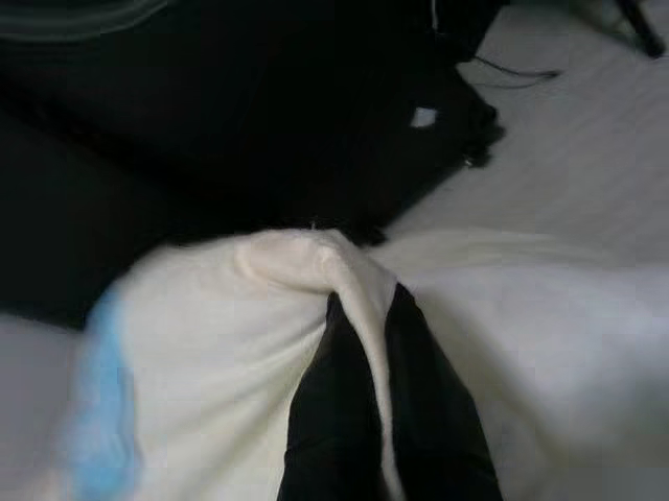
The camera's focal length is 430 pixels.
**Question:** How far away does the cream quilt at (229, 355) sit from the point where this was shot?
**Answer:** 115 millimeters.

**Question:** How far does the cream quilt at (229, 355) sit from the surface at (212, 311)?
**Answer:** 13 millimeters.

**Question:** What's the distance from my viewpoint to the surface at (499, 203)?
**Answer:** 831 millimeters.

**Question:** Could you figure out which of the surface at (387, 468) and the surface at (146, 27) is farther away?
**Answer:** The surface at (146, 27).

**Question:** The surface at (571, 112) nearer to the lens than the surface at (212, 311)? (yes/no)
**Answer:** No.

